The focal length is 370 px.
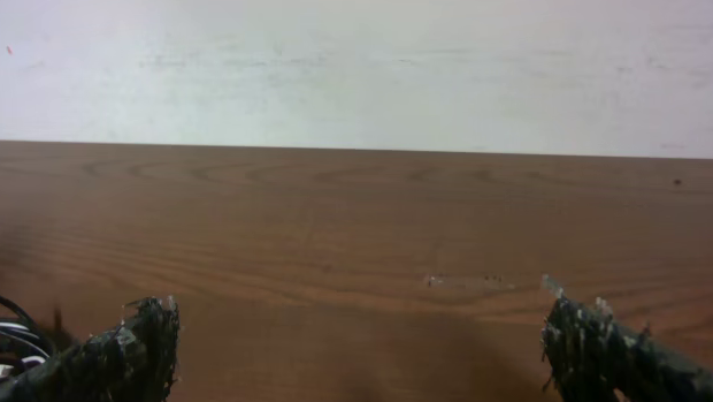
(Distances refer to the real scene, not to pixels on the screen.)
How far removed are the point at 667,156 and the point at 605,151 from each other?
0.089 meters

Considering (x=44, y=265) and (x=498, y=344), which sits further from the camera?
(x=44, y=265)

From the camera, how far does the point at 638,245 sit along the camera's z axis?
390 millimetres

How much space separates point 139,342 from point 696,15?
682 millimetres

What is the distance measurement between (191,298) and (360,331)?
0.161 meters

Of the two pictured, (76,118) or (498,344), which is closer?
(498,344)

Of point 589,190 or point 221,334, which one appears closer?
point 221,334

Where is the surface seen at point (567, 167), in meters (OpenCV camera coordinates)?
(0.310, -0.049, 0.549)

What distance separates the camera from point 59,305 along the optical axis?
1.107 ft

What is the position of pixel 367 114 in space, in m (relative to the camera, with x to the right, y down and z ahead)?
(0.017, -0.139, 0.600)

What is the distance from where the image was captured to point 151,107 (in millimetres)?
647

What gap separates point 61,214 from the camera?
47.5cm

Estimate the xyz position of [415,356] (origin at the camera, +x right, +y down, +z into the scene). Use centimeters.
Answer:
(4.5, 11.8, 28.5)

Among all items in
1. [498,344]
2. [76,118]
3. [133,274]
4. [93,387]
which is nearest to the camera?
[93,387]

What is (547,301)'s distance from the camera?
32.9 cm

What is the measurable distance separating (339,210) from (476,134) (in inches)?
10.69

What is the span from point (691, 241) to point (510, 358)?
0.906 feet

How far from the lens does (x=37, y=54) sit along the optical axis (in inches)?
24.75

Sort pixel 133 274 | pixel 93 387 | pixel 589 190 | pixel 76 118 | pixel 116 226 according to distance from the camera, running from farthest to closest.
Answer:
pixel 76 118, pixel 589 190, pixel 116 226, pixel 133 274, pixel 93 387

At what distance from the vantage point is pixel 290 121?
2.045ft

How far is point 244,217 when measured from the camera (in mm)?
459

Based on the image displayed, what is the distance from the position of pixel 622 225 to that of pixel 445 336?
27.5 cm

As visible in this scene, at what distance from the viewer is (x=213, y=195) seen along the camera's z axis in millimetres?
510
